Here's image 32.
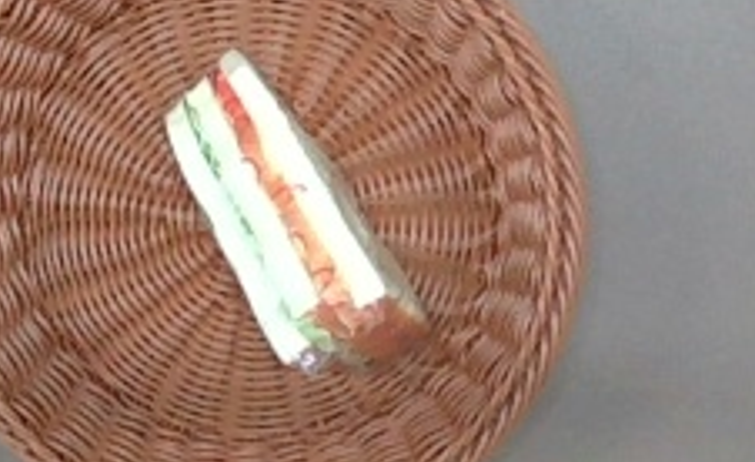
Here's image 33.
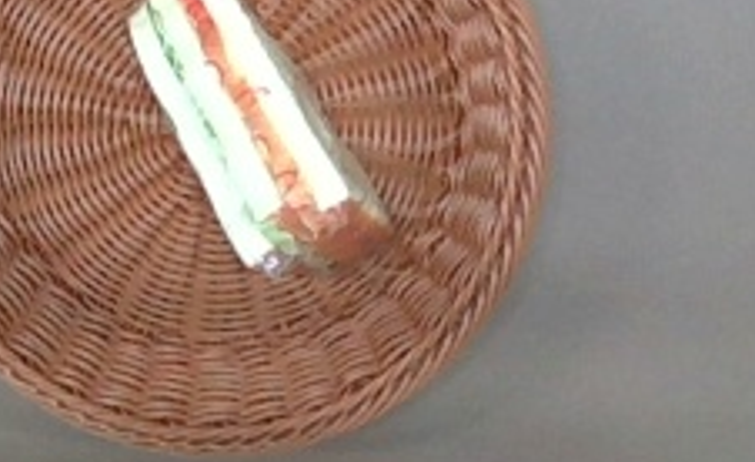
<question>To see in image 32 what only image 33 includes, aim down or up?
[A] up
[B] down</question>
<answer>[B] down</answer>
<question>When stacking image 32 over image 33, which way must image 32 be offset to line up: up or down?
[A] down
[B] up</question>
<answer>[B] up</answer>
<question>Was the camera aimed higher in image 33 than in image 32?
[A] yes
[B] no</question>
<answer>[B] no</answer>
